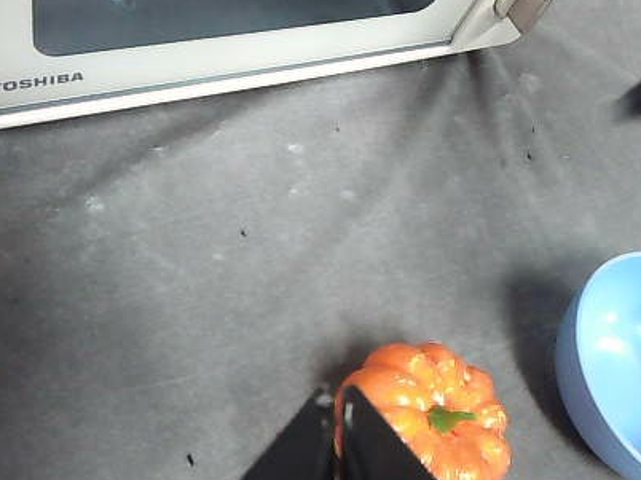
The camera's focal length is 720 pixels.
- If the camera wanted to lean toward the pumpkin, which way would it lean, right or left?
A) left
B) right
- B)
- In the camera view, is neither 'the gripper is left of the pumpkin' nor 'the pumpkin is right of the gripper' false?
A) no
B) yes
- B)
